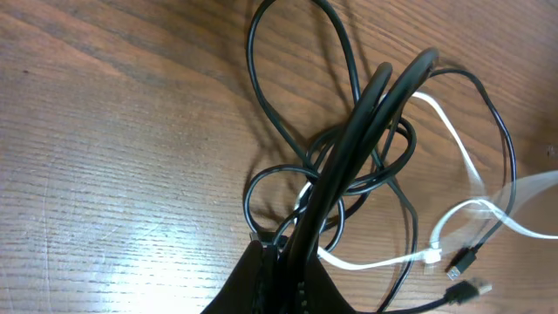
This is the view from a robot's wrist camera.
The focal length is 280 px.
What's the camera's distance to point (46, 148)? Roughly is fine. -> The depth is 17 cm.
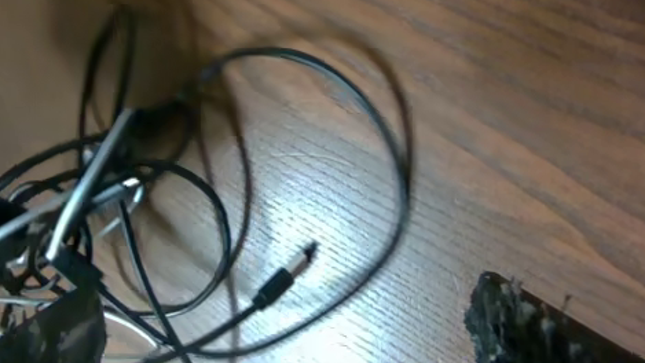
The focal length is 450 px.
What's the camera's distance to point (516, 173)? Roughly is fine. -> The depth is 20 cm.
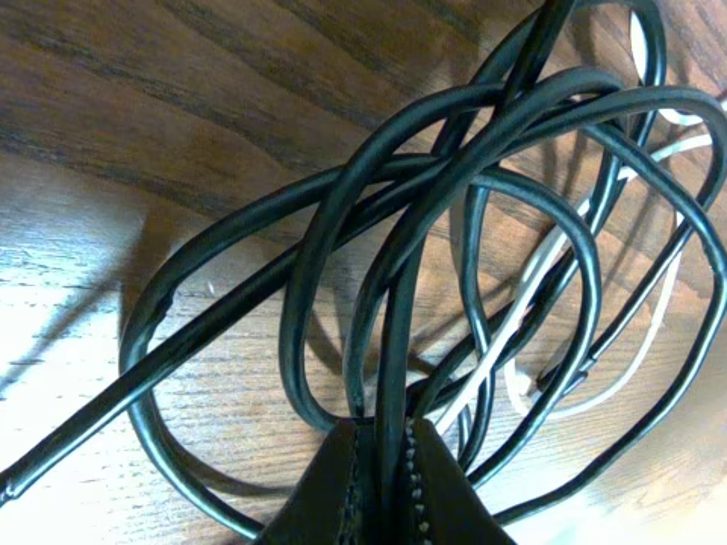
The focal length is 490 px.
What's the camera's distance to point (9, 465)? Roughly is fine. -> The depth is 10 cm.
